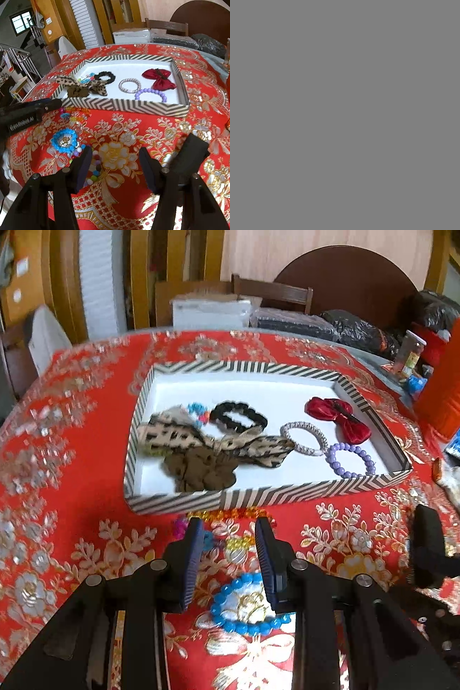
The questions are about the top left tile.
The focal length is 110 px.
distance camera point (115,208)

That's 0.113m.

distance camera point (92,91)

That's 0.272m.

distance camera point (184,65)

That's 0.315m.

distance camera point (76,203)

That's 0.123m.

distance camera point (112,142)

That's 0.185m.

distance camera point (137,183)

That's 0.134m.

